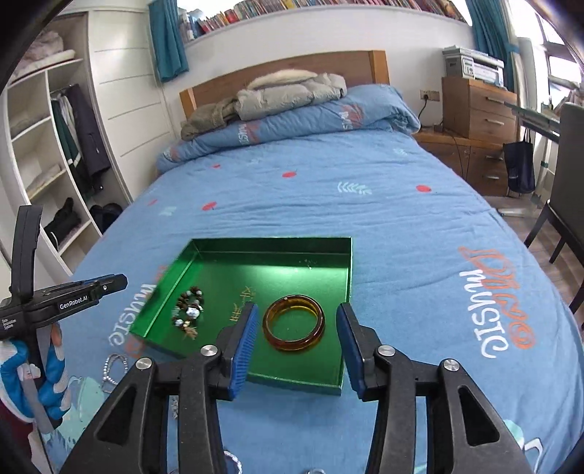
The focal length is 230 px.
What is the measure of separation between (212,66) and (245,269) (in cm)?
175.2

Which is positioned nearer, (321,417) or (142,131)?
(321,417)

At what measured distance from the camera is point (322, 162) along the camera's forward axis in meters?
0.706

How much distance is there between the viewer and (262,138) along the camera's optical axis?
1.069 metres

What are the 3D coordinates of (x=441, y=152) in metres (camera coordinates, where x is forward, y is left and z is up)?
(1.099, -0.895, 0.598)

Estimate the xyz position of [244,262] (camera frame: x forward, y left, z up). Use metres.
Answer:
(0.374, 0.090, -0.023)

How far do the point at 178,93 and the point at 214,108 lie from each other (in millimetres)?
752

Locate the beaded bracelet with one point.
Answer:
(189, 312)

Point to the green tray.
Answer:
(256, 245)

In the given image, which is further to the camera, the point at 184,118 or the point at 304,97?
the point at 184,118

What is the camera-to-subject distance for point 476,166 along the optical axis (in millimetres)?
1096

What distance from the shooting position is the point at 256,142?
3.568 feet

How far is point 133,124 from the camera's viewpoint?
3.690 ft

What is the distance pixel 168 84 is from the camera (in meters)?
1.283

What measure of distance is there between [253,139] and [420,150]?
32.34 inches

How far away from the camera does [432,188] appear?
18.91 inches

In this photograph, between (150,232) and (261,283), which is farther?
(150,232)

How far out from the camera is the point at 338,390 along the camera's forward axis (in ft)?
0.594

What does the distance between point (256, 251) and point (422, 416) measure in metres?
0.345

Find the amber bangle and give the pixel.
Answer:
(294, 323)
